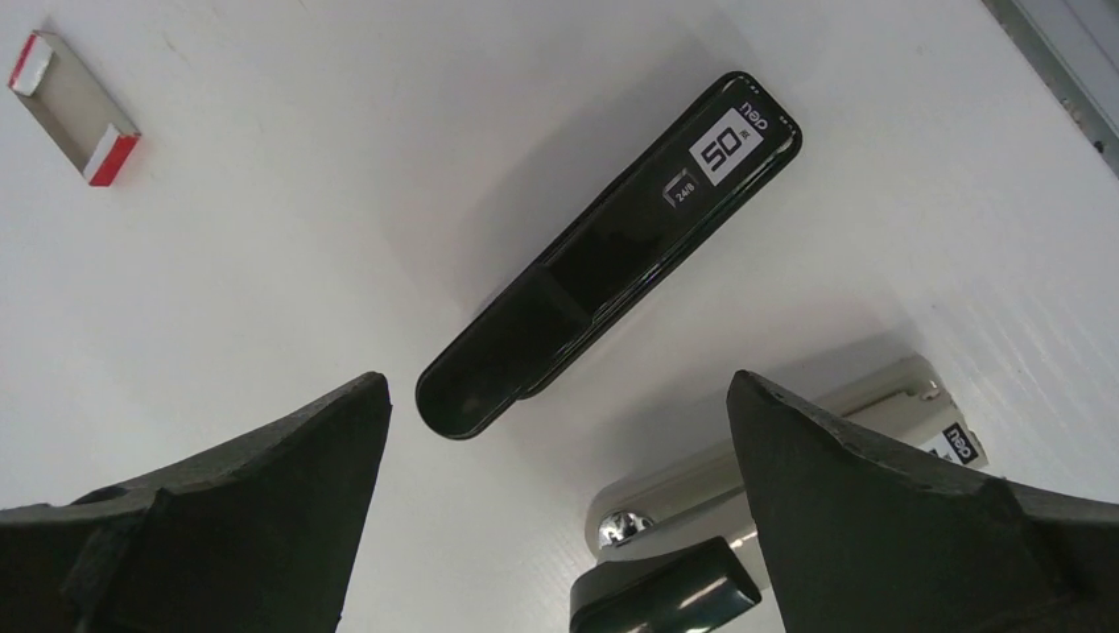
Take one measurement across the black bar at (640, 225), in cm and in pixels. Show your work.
Actual span ≈ 14.8 cm
Opposite edges: (426, 424), (775, 101)
Apparent span = √((775 - 426)² + (424 - 101)²) = 476 px
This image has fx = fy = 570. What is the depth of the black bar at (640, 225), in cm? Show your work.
Distance = focal length × actual span / apparent span = 570 × 14.8 / 476 = 17.7 cm
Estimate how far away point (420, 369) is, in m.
0.260
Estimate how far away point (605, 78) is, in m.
0.206
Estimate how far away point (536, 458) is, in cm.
25.2
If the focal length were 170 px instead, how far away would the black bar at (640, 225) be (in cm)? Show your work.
Distance = focal length × actual span / apparent span = 170 × 14.8 / 476 = 5.3 cm
